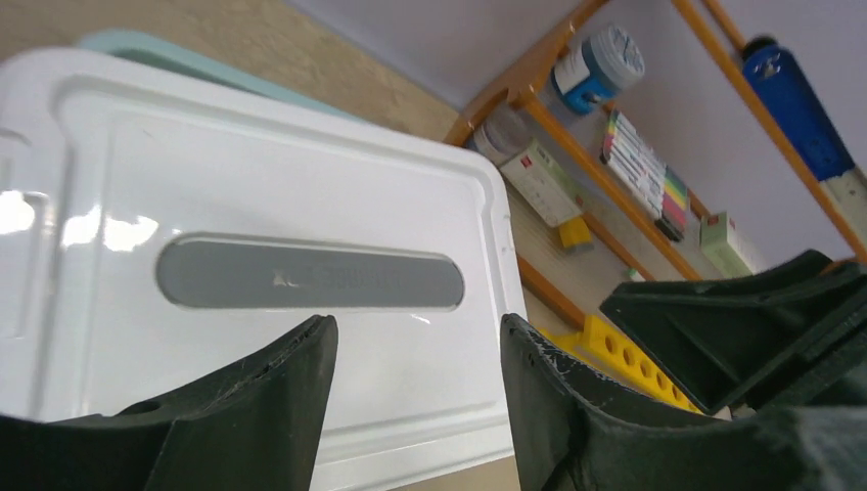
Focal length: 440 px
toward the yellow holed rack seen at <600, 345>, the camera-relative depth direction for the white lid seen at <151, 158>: farther
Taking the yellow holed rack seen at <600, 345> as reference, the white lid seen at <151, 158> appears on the left side in the photo.
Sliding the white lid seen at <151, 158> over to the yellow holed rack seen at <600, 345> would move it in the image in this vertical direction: down.
